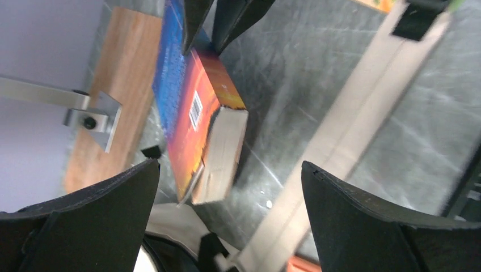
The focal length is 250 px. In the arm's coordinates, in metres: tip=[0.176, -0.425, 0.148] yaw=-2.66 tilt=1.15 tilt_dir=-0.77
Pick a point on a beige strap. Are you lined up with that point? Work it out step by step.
Beige strap: pixel (351, 130)
Where the gripper would land if lowered straight down: (306, 171)
Error right in the picture ≈ 0.047 m
Error up in the picture ≈ 0.038 m
Picture right, in the arm's axes = (cos(yaw), sin(yaw)) = (cos(-2.66), sin(-2.66)) = (-0.886, -0.463)
Picture up, in the arm's axes = (-sin(yaw), cos(yaw)) = (0.463, -0.886)
Move = error right × picture right + error up × picture up = 0.047 × (-0.886, -0.463) + 0.038 × (0.463, -0.886) = (-0.024, -0.055) m
New position = tip + move = (0.176, -0.425) + (-0.024, -0.055) = (0.152, -0.480) m
Distance to move = √((-0.024)² + (-0.055)²) = 0.060 m
Lined up (within 0.02 m)? 0.060 ≥ 0.02, so no
